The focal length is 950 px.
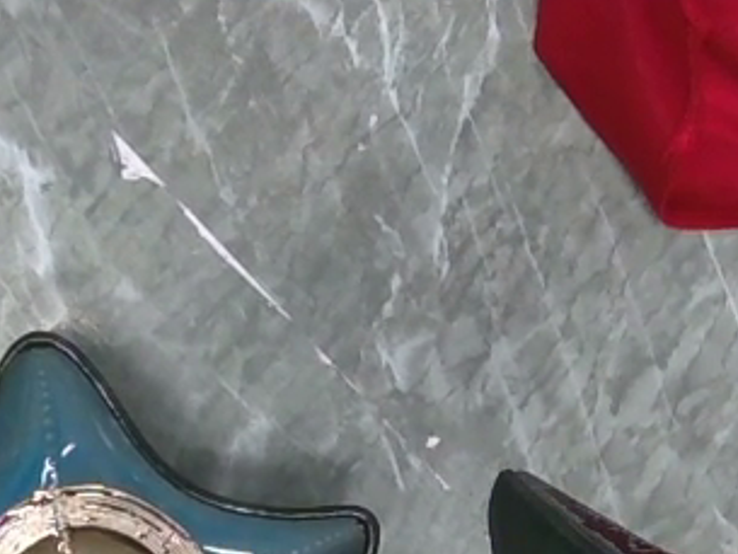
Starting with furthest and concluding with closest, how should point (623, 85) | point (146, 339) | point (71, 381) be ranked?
1. point (623, 85)
2. point (146, 339)
3. point (71, 381)

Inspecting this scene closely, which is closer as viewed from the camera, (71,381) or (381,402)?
(71,381)

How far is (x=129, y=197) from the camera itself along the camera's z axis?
36.4cm

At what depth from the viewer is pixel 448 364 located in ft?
1.272

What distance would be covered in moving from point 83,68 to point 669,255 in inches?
9.75

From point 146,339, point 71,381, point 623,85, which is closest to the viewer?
point 71,381

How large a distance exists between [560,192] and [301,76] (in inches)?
4.52

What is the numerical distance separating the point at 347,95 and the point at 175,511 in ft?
0.576

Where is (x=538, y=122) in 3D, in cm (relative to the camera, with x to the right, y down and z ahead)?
(6.7, -6.1, 40.1)

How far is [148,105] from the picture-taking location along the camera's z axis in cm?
36.7

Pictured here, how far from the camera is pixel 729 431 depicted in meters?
0.412

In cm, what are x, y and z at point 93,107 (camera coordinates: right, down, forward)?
(-10.6, -6.5, 36.3)

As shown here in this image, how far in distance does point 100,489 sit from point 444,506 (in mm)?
138

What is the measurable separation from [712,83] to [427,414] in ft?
0.589

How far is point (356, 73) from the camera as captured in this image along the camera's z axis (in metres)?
0.386

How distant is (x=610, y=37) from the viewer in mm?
394

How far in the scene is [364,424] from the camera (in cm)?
37.9

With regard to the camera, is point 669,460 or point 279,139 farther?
point 669,460

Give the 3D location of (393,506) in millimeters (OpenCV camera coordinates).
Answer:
(10, 93, 380)

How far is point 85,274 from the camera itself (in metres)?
0.358

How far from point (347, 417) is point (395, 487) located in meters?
0.035

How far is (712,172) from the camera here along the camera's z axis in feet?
1.354

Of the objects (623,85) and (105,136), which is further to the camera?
(623,85)
